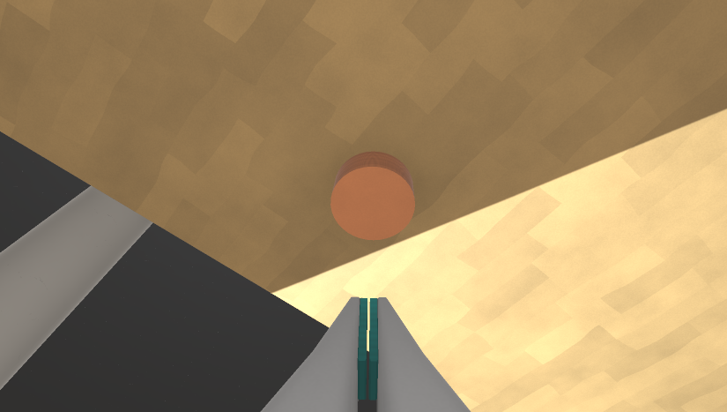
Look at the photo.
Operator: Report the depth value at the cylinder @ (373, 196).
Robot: 23.3 centimeters.
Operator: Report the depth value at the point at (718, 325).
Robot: 29.6 centimeters.
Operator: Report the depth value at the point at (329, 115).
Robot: 23.3 centimeters.
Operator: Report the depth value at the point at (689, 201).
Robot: 24.9 centimeters.
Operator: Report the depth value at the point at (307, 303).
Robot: 30.4 centimeters.
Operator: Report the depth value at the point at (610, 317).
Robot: 29.6 centimeters.
